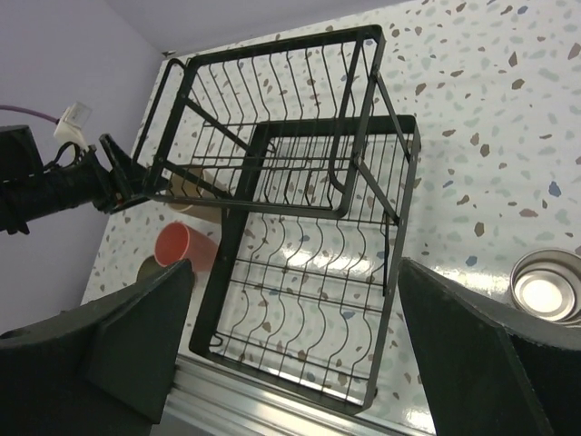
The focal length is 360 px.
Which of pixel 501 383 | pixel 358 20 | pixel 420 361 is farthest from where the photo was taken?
pixel 358 20

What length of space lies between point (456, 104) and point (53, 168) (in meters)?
0.597

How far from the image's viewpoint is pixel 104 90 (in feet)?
2.887

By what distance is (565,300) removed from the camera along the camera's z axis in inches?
16.34

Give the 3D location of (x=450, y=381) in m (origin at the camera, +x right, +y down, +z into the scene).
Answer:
(0.043, 0.044, 0.098)

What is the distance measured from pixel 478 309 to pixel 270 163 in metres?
0.615

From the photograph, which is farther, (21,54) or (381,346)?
(21,54)

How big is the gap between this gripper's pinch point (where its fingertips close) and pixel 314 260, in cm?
43.3

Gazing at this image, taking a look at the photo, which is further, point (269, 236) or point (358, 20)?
point (358, 20)

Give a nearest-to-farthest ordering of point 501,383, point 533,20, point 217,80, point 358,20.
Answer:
point 501,383, point 533,20, point 358,20, point 217,80

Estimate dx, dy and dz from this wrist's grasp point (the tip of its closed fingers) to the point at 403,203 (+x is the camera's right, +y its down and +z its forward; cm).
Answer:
(14.8, -4.5, 34.4)

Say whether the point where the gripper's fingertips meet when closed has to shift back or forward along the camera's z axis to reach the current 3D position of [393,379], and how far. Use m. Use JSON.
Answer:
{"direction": "forward", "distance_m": 0.326}

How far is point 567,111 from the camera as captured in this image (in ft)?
1.567

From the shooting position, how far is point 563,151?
465mm

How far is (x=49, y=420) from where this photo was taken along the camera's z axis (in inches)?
2.62

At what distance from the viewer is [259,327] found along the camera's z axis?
0.586 meters

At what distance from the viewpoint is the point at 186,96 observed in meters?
0.483

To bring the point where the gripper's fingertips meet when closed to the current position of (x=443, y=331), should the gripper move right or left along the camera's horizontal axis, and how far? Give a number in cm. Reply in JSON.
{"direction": "right", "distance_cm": 4.4}

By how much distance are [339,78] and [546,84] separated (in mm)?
332

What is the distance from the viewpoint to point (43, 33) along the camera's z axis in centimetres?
75.6

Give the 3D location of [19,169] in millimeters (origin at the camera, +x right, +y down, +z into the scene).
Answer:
(-344, -67, 436)

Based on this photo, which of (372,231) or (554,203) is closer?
(554,203)

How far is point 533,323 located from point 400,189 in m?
0.490

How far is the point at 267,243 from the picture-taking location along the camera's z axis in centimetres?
62.9

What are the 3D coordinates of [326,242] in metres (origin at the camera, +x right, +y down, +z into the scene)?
(0.047, 0.030, 0.581)

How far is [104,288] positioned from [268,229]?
435 millimetres

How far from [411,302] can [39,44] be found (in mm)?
950
